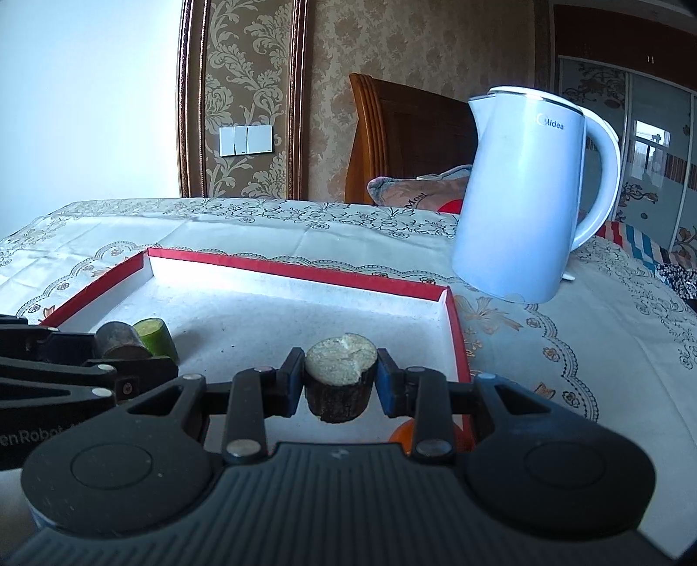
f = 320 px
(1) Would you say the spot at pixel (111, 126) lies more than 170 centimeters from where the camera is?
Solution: No.
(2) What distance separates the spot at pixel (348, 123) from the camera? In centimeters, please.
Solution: ~117.5 centimeters.
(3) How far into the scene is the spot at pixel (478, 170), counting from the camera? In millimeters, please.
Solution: ~335 millimeters.
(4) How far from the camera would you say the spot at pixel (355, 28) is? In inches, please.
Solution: ~39.5 inches.
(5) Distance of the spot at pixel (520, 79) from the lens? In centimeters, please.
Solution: ~185.1 centimeters.
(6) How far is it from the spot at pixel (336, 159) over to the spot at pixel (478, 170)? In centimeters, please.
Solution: ~94.6 centimeters.
